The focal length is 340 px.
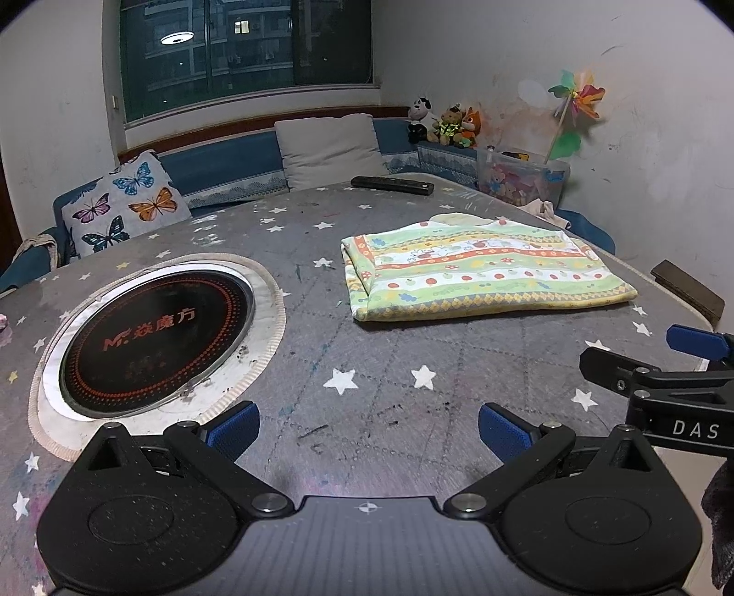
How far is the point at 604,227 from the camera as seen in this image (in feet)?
4.21

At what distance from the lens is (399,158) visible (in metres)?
2.00

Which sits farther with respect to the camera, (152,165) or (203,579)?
(152,165)

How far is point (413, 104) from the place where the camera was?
2158 millimetres

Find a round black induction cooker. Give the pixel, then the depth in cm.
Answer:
(156, 330), 29.4 cm

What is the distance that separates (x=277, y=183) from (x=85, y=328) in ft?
5.51

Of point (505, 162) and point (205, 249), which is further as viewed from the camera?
point (505, 162)

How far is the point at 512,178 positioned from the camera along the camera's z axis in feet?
4.57

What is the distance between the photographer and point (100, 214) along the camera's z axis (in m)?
1.16

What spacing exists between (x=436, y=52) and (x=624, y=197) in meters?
1.56

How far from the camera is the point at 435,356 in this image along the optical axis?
0.26 metres

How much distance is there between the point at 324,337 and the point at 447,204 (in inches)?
15.18

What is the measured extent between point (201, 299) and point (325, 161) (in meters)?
1.61

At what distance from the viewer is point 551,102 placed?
4.095 ft

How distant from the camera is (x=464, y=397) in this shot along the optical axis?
0.728 feet

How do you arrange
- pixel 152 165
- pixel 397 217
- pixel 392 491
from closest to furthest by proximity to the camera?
pixel 392 491, pixel 397 217, pixel 152 165

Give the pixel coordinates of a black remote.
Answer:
[392,184]

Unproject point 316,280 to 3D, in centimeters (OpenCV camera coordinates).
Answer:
(-5.6, -4.3, 34.9)

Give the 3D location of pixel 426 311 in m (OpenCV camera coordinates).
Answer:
(0.046, -0.008, 0.276)
